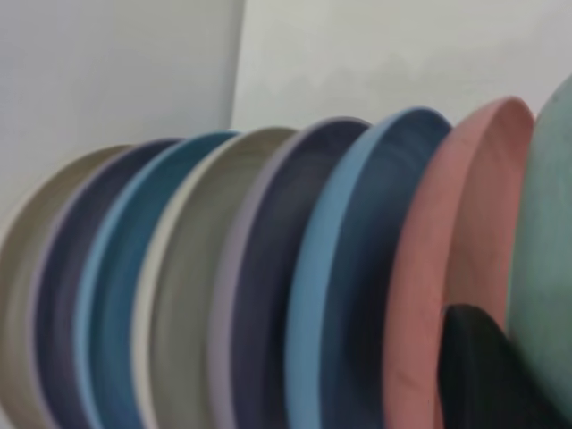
what depth is point 114,42 at
a) 17.8 inches
b) 25.6 inches
-> a) 17.8 inches
camera to point 192,104 longer than camera to point 85,21?
a) Yes
b) No
-> a) Yes
How far does the camera sit from point 20,61?
a) 30.1 inches
b) 57.0 inches
c) 15.9 inches
-> c) 15.9 inches
Ranking point 423,45 and point 332,191 by distance from the camera, which comes out farther?
a) point 332,191
b) point 423,45
-> b) point 423,45
If I'm looking through this camera, how far away is point 69,43?
a) 8.0 inches
b) 1.8 inches
c) 16.8 inches
d) 3.8 inches
-> c) 16.8 inches
